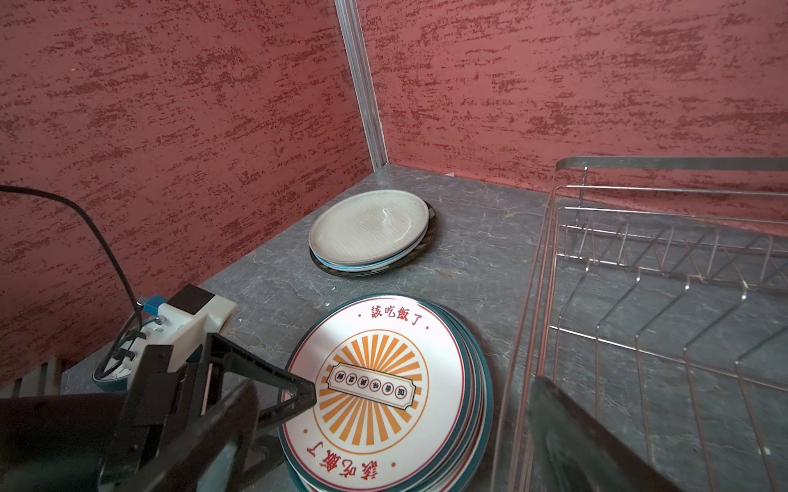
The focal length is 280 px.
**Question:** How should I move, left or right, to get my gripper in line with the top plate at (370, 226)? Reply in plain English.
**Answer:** For alignment with the top plate at (370, 226), the direction of travel is left.

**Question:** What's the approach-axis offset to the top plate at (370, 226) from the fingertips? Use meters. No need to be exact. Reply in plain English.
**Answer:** The top plate at (370, 226) lies ahead of the gripper tips, along the gripper axis, by 0.39 meters.

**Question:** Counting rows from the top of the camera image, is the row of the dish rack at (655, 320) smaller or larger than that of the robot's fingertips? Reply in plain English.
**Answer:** The row number is smaller for the dish rack at (655, 320).

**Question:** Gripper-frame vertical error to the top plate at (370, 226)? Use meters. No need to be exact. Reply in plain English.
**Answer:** The up/down move of the end effector in its own frame that lines it up with the top plate at (370, 226) is 0.11 meters down.

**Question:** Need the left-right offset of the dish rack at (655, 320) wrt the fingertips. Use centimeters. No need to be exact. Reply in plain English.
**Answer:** Lining my fingers up with the dish rack at (655, 320) takes a sideways move of 28 centimeters right.

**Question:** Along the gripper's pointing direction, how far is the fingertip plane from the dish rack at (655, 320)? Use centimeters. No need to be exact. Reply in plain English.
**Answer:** The approach-axis offset between the TCP and the dish rack at (655, 320) is 16 centimeters.

